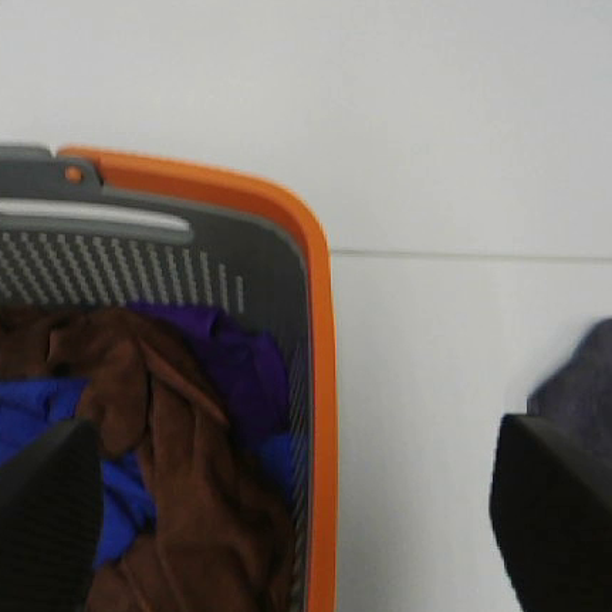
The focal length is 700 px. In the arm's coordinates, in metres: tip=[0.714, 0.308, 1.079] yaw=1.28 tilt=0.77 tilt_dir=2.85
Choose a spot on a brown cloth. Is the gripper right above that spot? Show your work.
Brown cloth: at (200, 587)
Spot straight below the gripper: (278, 549)
Error right in the picture ≈ -0.039 m
Error up in the picture ≈ -0.018 m
Picture right, in the arm's axes = (cos(yaw), sin(yaw)) = (cos(1.28), sin(1.28)) = (0.287, 0.958)
Picture up, in the arm's axes = (-sin(yaw), cos(yaw)) = (-0.958, 0.287)
Move = error right × picture right + error up × picture up = -0.039 × (0.287, 0.958) + (-0.018) × (-0.958, 0.287) = (0.006, -0.043) m
New position = tip + move = (0.714, 0.308) + (0.006, -0.043) = (0.720, 0.265) m
Length of the move = √(0.006² + (-0.043)²) = 0.043 m
Lined up (within 0.02 m)? 0.043 ≥ 0.02, so no
